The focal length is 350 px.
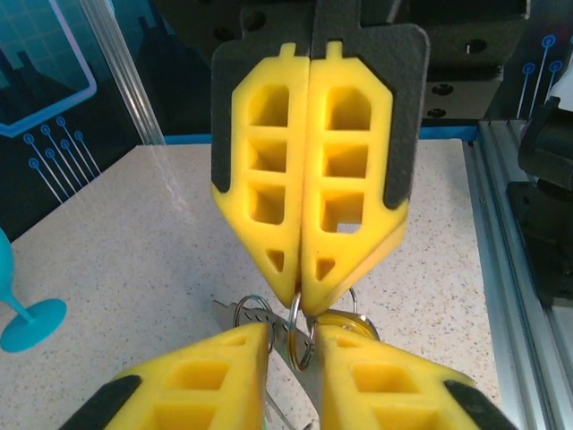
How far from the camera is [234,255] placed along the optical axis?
457 millimetres

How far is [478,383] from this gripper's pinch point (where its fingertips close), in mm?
261

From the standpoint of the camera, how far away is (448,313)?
33.3 cm

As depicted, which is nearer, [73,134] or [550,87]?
[550,87]

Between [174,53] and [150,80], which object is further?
[150,80]

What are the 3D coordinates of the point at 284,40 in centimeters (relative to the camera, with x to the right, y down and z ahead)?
(-0.1, -4.2, 8.3)

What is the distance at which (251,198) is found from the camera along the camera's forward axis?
0.09 m

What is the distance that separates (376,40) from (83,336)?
43.9 centimetres

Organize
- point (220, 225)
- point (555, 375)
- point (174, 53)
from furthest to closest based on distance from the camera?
point (174, 53)
point (220, 225)
point (555, 375)

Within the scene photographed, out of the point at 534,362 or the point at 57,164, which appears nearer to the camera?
the point at 534,362

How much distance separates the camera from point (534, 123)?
12.60 inches

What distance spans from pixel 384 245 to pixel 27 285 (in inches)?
22.13

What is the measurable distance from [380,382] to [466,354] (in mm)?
277

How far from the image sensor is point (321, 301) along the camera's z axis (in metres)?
0.09

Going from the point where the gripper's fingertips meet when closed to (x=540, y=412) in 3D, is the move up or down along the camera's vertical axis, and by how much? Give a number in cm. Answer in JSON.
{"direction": "down", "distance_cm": 11.4}

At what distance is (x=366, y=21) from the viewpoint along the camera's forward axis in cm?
7.6

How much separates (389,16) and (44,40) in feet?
2.53

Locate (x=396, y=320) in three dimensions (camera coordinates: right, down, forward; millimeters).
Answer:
(107, 103, 337)

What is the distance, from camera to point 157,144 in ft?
2.85

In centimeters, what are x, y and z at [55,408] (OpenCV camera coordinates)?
(-22.0, 18.4, 32.8)

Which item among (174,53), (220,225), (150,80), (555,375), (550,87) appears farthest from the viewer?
(150,80)

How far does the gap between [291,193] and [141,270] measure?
0.43 m

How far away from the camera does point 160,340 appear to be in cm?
36.9

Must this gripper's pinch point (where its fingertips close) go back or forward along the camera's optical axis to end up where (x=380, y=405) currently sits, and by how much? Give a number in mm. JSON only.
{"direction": "back", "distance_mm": 35}

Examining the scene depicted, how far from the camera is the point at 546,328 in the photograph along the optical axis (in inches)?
12.02

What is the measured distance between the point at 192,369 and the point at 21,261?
1.988 ft

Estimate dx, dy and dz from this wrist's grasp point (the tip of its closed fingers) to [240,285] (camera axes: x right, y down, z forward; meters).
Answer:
(-0.056, 0.049, 0.319)
